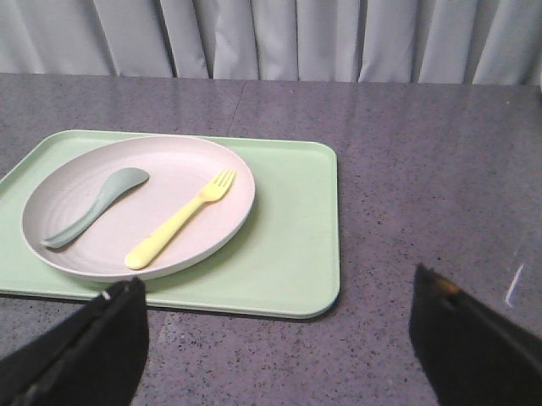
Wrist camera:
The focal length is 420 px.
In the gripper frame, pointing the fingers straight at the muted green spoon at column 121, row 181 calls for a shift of 0.168 metres to the left and 0.079 metres down.
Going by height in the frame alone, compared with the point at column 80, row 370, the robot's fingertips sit higher.
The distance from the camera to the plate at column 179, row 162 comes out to 0.506 metres.
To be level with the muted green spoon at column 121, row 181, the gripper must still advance 0.339 metres.
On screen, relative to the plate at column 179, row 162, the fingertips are lower.
